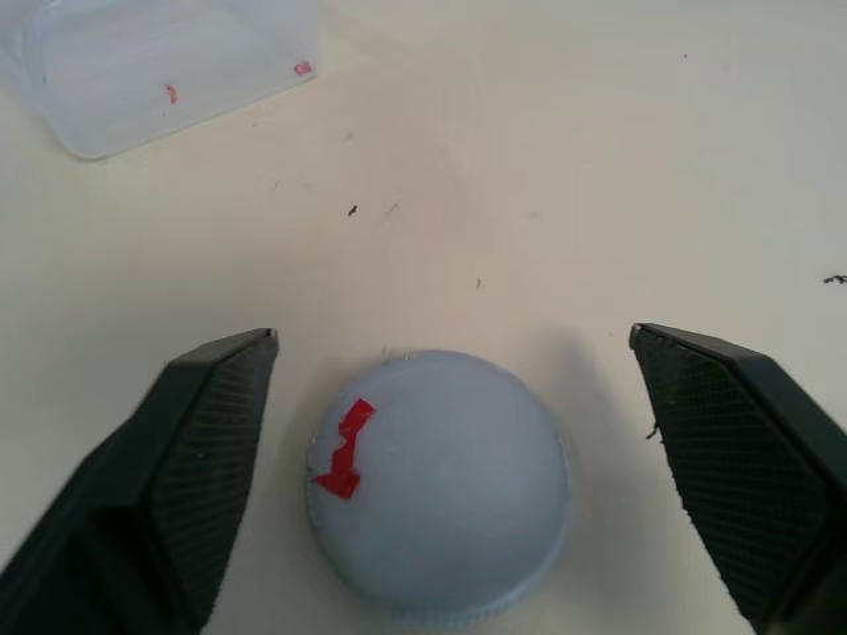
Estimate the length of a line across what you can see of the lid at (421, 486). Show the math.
Actual span: about 4.5 cm
Endpoints: (306, 486), (569, 486)
Apparent span = 569 - 306 = 263 px
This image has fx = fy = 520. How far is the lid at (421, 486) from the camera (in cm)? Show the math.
Distance from the camera = focal length * actual span / apparent span = 520 * 4.5 / 263 = 8.9 cm
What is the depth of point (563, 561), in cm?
9.0
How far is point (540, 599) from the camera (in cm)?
8.7
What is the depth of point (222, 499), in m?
0.072
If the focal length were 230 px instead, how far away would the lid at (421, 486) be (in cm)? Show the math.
Distance from the camera = focal length * actual span / apparent span = 230 * 4.5 / 263 = 3.9 cm
